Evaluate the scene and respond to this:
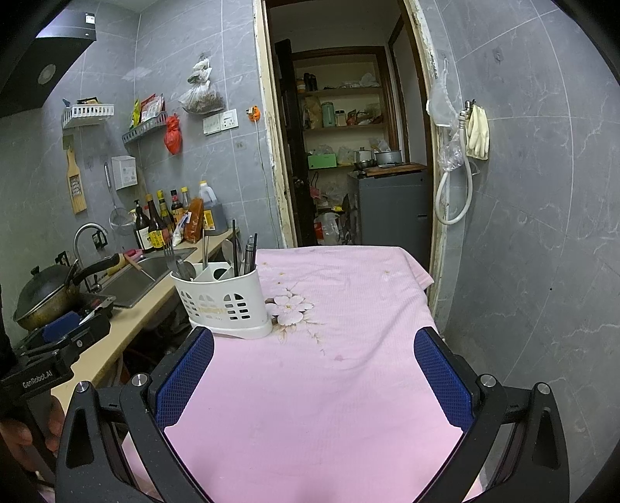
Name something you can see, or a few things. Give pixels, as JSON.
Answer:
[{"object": "fork", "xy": [169, 252]}]

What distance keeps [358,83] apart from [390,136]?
58.0 cm

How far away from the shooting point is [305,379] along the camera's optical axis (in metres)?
0.318

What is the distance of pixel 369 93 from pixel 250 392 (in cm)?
237.1

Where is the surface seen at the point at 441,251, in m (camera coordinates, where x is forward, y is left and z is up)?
(1.004, -0.609, 0.046)

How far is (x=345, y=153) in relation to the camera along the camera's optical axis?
80.13 inches

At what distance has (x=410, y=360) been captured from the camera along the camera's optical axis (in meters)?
0.320

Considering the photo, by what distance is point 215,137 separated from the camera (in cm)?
88.7

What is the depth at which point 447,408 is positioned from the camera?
0.221 ft

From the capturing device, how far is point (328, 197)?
214.9 centimetres

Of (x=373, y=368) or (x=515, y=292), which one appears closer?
(x=373, y=368)

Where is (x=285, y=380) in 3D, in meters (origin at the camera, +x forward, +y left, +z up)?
(0.319, 0.039, -0.175)

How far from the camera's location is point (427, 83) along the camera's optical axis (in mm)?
712

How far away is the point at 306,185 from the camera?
172.7 cm

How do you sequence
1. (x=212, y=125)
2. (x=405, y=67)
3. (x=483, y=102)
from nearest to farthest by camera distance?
(x=483, y=102)
(x=212, y=125)
(x=405, y=67)

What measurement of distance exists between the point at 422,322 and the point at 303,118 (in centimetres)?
206.4

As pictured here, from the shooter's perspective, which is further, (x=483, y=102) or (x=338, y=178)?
(x=338, y=178)

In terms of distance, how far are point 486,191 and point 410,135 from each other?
119.6 cm
